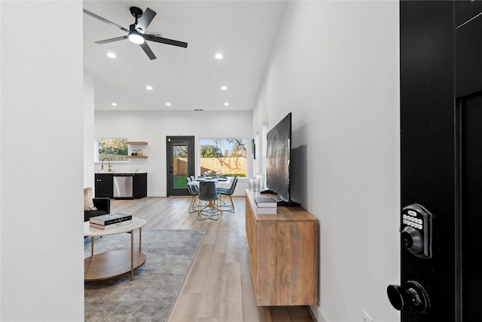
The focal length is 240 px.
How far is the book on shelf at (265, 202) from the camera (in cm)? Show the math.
Edges: (254, 201), (277, 201)
True size ≈ 19.3 cm
Size in pixels = 277 − 254 = 23 px
Depth = focal length × true size / size in pixels = 240 × 19.3 / 23 = 201.4 cm
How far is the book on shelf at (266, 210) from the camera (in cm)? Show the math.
Edges: (256, 211), (277, 211)
True size ≈ 17.6 cm
Size in pixels = 277 − 256 = 21 px
Depth = focal length × true size / size in pixels = 240 × 17.6 / 21 = 201.1 cm
